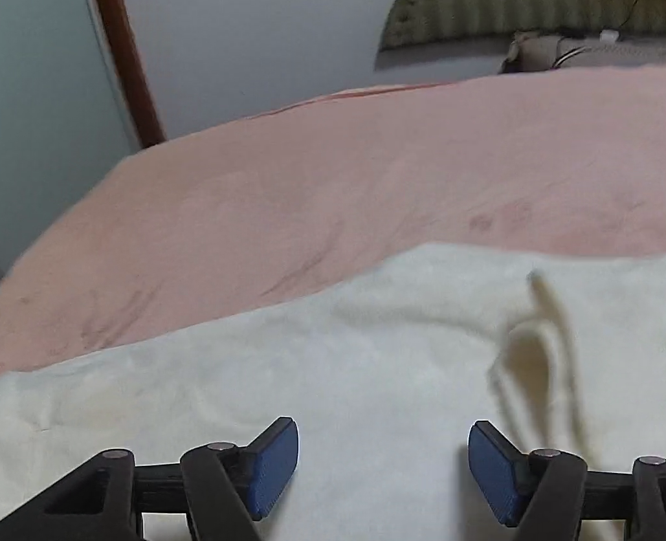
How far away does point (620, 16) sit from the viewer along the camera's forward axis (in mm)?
1092

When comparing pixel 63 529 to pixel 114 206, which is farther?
pixel 114 206

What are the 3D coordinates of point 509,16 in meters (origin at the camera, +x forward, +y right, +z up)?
(1.152, 0.458, 0.711)

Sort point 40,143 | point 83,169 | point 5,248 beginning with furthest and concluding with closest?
point 83,169
point 40,143
point 5,248

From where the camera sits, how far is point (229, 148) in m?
0.56

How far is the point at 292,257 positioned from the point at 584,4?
1.29 m

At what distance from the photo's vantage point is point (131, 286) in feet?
1.14

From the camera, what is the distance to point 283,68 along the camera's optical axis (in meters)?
1.34

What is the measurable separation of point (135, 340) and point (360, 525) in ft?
0.66

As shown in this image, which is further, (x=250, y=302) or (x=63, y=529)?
(x=250, y=302)

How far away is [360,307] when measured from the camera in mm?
220

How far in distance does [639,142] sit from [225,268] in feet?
1.27

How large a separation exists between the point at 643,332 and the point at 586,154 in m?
0.26

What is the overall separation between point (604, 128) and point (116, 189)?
21.49 inches

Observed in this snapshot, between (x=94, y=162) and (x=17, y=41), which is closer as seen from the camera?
(x=17, y=41)

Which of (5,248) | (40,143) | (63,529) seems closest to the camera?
(63,529)

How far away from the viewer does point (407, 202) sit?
36.4 cm

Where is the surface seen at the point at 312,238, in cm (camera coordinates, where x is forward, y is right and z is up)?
(34.8, -1.5, 2.3)

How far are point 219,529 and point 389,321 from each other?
0.488ft

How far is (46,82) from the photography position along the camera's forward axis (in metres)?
0.95

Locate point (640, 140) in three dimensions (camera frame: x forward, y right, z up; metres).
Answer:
(0.391, 0.289, 0.133)

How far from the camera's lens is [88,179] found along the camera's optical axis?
3.637ft

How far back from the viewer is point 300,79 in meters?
1.35
